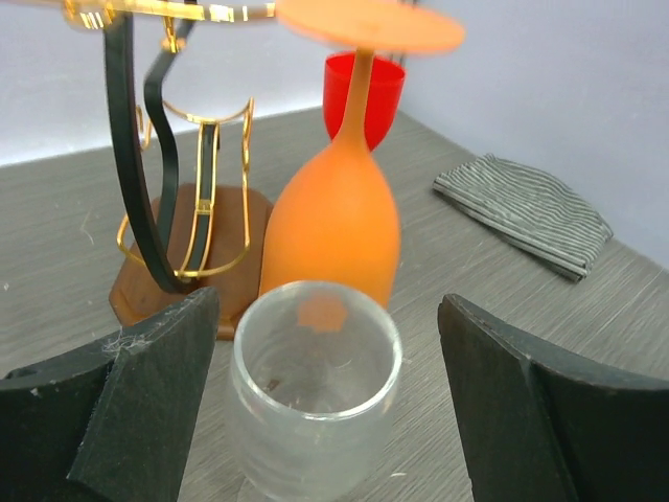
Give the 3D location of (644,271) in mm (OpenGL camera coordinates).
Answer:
(379, -22, -496)

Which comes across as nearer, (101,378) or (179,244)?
(101,378)

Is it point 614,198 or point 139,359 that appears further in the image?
point 614,198

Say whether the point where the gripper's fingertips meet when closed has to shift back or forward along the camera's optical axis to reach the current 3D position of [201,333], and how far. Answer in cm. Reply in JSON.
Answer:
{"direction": "back", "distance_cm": 2.0}

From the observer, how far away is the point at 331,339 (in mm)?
169

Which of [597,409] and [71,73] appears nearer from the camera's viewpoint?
[597,409]

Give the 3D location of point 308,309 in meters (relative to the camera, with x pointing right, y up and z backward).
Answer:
(-0.010, -0.022, -0.163)

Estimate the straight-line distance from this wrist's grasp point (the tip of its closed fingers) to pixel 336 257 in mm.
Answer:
56

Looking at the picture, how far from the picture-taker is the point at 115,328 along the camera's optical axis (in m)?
0.338

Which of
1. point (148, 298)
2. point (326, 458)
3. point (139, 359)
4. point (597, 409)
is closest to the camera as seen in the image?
point (597, 409)

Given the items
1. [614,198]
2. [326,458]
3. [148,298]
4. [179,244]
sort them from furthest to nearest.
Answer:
[614,198] > [179,244] > [148,298] > [326,458]

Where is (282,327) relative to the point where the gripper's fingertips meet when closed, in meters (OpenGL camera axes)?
(-0.018, -0.013, -0.012)

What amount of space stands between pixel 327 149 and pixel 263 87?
0.525 meters

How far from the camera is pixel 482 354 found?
107 millimetres

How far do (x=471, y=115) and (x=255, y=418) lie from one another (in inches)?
27.48

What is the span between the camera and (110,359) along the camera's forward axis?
0.083 metres

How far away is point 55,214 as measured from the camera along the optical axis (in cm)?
42.9

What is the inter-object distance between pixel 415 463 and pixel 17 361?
0.306 metres

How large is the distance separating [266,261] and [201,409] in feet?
0.461

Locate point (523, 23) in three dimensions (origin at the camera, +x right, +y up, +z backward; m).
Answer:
(0.276, 0.337, -0.594)

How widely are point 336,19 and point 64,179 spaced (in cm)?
45.3

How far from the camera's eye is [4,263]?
373mm

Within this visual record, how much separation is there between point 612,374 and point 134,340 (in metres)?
0.101

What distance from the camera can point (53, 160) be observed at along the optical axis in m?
0.501

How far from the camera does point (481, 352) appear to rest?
0.108m

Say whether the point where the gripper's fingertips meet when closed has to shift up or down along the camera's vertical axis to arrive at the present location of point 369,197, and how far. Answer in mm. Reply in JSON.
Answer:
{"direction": "up", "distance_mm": 44}

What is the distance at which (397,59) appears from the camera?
0.782 metres
